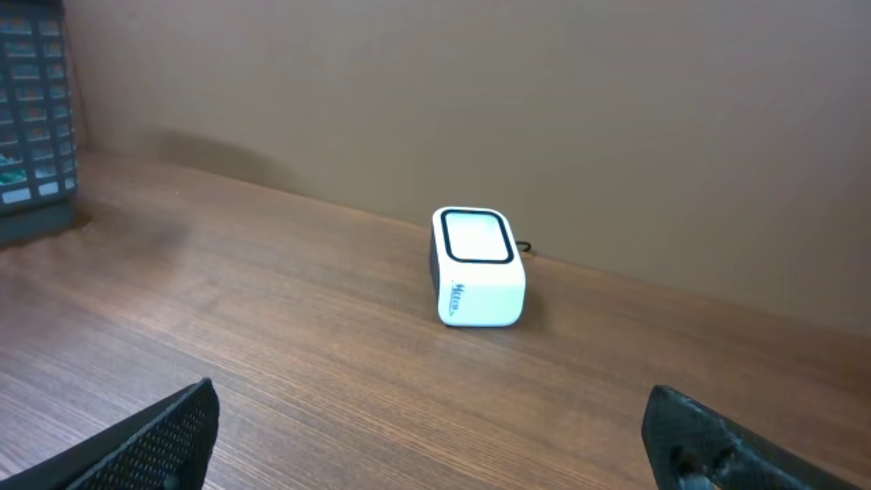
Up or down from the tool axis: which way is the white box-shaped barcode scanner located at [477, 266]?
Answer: down
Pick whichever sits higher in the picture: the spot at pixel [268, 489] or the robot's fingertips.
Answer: the robot's fingertips
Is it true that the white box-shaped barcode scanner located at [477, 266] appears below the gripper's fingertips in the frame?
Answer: no
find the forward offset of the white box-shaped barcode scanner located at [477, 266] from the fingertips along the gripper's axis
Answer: approx. 12.9 inches
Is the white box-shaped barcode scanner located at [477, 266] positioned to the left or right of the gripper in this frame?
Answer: right
